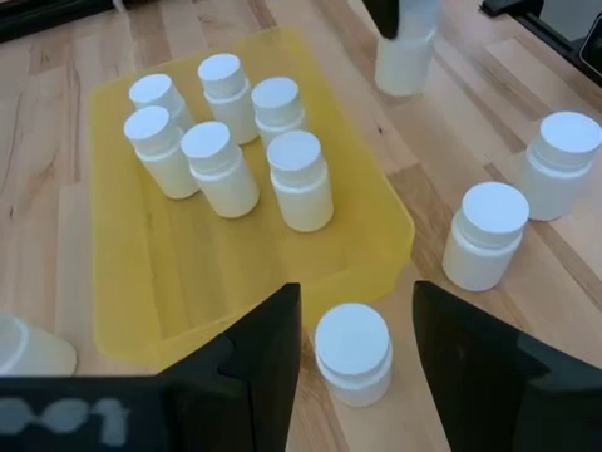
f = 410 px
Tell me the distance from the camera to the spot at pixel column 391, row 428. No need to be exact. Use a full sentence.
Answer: The spot at pixel column 391, row 428 sits about 23 cm away.
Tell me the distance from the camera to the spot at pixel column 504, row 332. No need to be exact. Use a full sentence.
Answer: The spot at pixel column 504, row 332 sits about 7 cm away.
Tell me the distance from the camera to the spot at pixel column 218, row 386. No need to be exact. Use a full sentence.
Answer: The spot at pixel column 218, row 386 sits about 6 cm away.
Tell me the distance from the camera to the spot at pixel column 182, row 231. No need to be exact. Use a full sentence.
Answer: The spot at pixel column 182, row 231 sits about 34 cm away.
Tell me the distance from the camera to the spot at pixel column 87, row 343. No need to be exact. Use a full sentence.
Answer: The spot at pixel column 87, row 343 sits about 29 cm away.
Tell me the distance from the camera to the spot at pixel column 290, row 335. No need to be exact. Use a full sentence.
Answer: The spot at pixel column 290, row 335 sits about 9 cm away.
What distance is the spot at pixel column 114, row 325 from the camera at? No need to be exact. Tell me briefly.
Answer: About 24 cm.
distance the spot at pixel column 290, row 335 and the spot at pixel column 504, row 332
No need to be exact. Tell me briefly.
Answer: About 4 cm.
